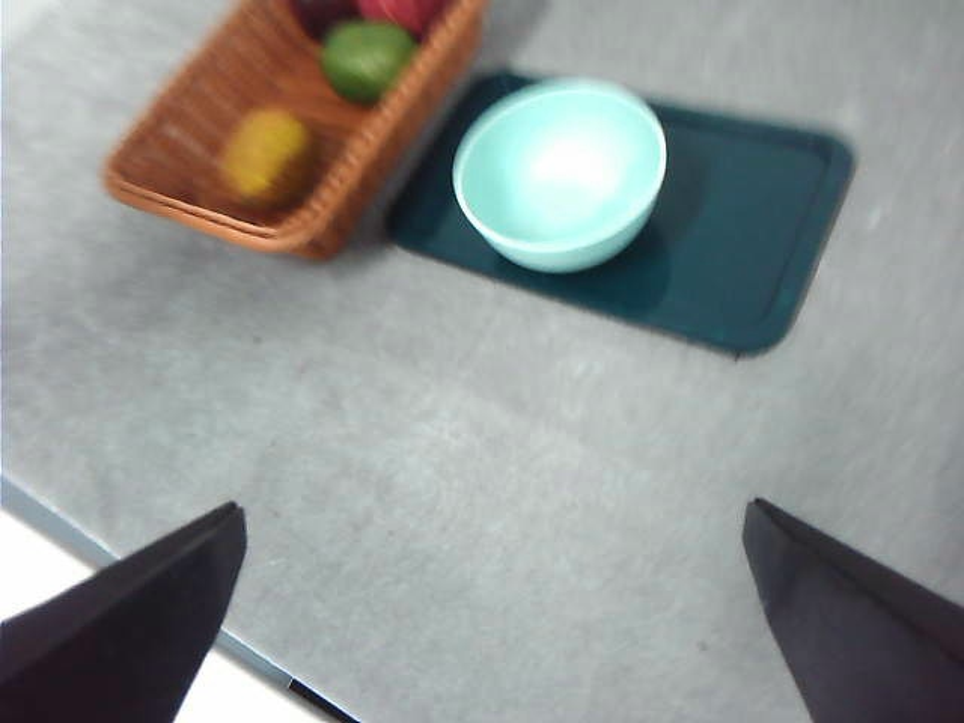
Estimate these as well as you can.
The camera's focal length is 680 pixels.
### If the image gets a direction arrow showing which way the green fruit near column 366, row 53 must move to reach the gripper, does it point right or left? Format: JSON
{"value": "right"}

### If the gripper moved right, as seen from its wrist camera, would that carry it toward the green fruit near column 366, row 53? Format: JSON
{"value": "no"}

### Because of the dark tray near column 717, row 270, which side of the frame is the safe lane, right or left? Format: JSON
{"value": "left"}

